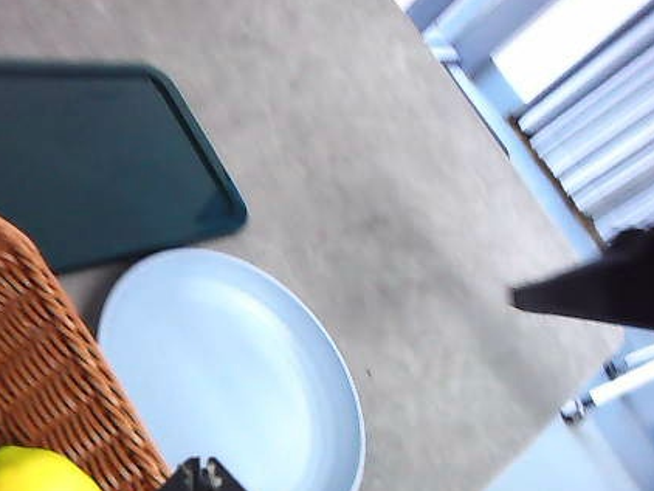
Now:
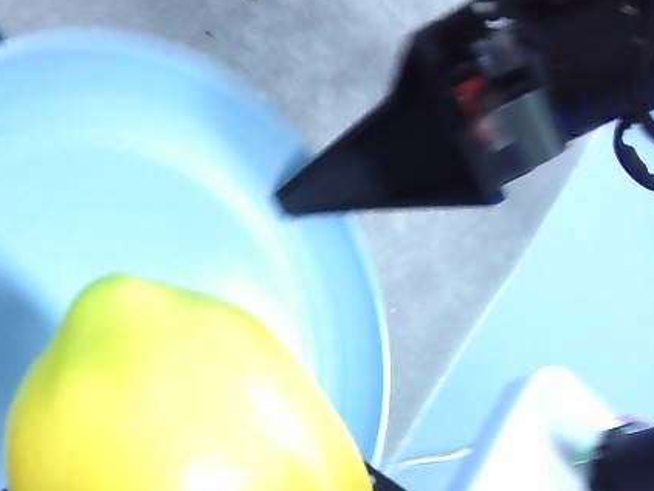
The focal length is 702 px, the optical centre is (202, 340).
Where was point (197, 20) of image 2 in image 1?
[340, 218]
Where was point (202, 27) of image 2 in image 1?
[343, 223]
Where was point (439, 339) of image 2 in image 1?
[475, 475]
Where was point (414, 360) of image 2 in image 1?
[458, 481]
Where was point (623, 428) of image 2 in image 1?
out of view
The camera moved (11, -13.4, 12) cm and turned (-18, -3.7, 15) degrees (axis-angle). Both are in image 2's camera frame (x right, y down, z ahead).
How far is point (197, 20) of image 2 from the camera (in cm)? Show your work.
Same point in image 1: (340, 218)
Lens distortion: small
Without the rotation = (340, 218) rotated by (18, 3.7, -15) degrees = (335, -77)
Disparity in x = 335 - 197 = 138 px
Pixels from centre = 335 - 202 = 133 px
Depth = (focal length × move right - pixels from centre × move ahead) / disparity = (702 × 11 - 133 × 12) / 138 = (7722 - 1596) / 138 = 6126 / 138 = 44.4 cm
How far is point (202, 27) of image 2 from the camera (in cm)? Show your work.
Same point in image 1: (343, 223)
Lens distortion: small
Without the rotation = (343, 223) rotated by (18, 3.7, -15) degrees = (339, -72)
Disparity in x = 339 - 202 = 137 px
Pixels from centre = 339 - 202 = 137 px
Depth = (focal length × move right - pixels from centre × move ahead) / disparity = (702 × 11 - 137 × 12) / 137 = (7722 - 1644) / 137 = 6078 / 137 = 44.4 cm
